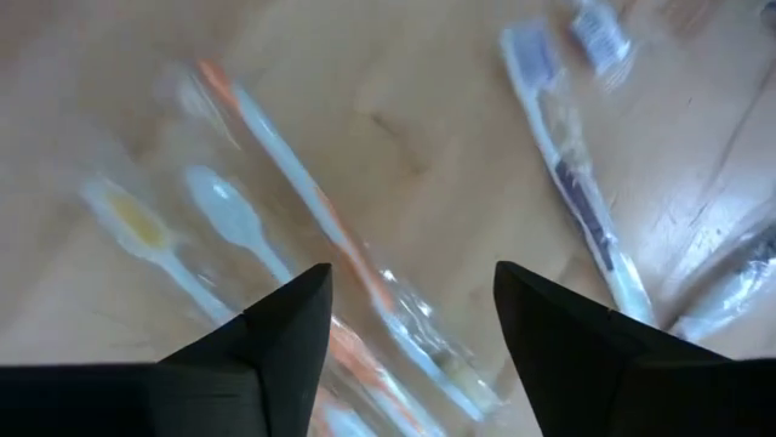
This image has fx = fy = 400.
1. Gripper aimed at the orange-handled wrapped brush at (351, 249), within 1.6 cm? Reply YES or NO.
NO
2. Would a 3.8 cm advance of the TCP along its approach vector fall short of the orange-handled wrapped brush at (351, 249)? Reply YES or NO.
YES
